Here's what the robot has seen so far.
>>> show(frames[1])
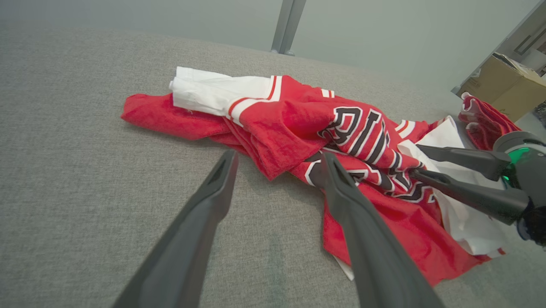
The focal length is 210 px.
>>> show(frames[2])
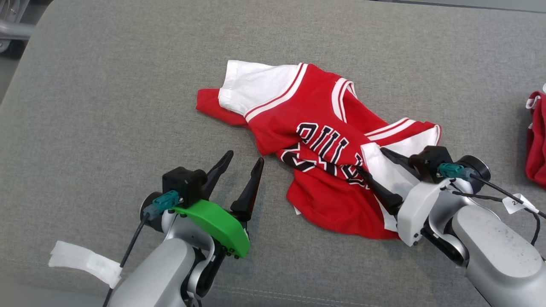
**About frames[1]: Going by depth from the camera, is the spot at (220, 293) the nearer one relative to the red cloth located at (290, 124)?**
Yes.

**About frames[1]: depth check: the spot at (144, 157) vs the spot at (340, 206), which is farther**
The spot at (144, 157) is further away.

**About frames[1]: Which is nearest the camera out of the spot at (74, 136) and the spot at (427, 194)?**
The spot at (74, 136) is the nearer one.

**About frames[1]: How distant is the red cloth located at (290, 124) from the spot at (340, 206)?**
Best guess: 3.4 inches.

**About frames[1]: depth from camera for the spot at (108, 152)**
Depth: 6.0 inches.

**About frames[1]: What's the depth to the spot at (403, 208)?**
The spot at (403, 208) sits about 6.6 inches away.

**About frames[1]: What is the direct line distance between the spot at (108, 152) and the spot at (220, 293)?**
About 5.1 inches.

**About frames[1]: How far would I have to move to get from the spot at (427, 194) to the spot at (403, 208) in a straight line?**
I'd say 1.5 inches.

